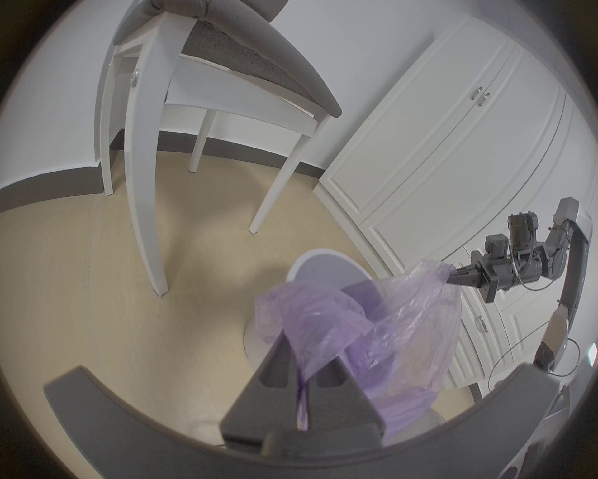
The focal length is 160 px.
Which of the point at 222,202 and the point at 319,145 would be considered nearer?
the point at 222,202

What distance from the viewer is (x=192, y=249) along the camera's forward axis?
0.38 meters

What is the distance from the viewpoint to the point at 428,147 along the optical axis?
553mm

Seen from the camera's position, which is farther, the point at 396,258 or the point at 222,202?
the point at 396,258

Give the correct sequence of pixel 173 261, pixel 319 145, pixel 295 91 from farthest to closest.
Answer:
pixel 319 145
pixel 173 261
pixel 295 91

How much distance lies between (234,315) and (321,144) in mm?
1117

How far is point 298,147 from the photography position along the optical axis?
35.7cm

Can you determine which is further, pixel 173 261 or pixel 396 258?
pixel 396 258

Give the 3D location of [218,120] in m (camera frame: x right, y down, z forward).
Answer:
(-0.361, -0.526, 0.564)

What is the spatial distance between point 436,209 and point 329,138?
32.29 inches

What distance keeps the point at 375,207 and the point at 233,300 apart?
0.76 m

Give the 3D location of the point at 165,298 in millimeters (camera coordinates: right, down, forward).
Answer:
(-287, 127, 271)

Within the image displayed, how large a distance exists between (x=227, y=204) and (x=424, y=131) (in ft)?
3.03

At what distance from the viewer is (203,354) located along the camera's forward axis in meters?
0.25

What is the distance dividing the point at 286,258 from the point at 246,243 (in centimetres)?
14.6

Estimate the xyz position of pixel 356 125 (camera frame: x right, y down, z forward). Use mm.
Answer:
(417, -838, 1001)

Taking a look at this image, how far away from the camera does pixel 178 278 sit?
314 millimetres

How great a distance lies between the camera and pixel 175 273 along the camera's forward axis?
1.040 ft

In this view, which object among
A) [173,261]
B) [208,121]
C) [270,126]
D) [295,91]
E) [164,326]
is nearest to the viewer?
[164,326]

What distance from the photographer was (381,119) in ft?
2.20

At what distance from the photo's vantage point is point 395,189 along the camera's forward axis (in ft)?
2.28

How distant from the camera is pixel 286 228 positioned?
653mm

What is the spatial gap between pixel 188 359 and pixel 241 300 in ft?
0.59
